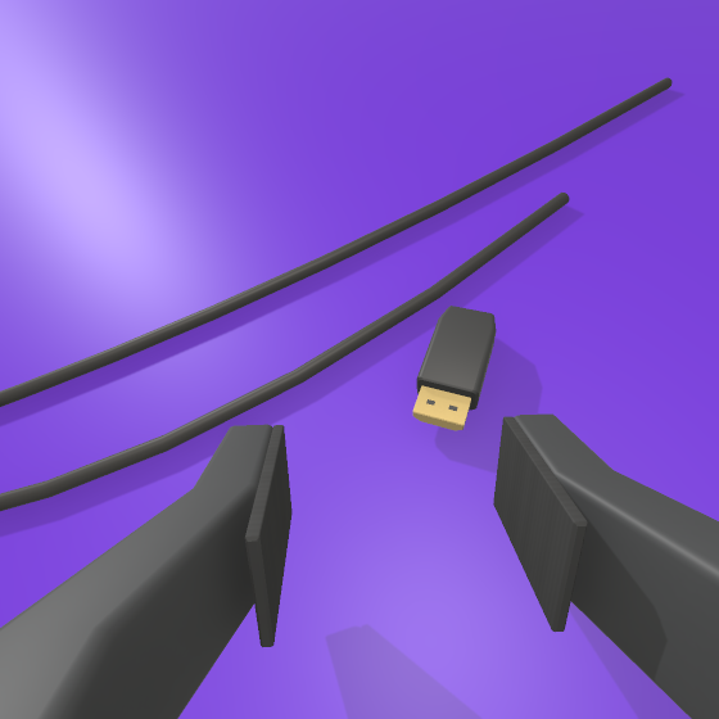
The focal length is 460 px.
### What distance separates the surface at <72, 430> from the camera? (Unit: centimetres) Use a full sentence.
The distance from the camera to the surface at <72, 430> is 14.4 centimetres.

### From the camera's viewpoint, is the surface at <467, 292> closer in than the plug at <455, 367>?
no

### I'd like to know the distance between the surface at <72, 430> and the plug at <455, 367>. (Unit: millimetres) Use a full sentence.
distance from the surface at <72, 430> to the plug at <455, 367> is roughly 119 millimetres

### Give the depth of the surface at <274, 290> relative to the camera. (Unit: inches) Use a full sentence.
The surface at <274, 290> has a depth from the camera of 6.5 inches.

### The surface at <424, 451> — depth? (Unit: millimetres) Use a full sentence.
Along the camera's viewing axis, the surface at <424, 451> is 125 millimetres out.

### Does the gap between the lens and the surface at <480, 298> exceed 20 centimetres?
no

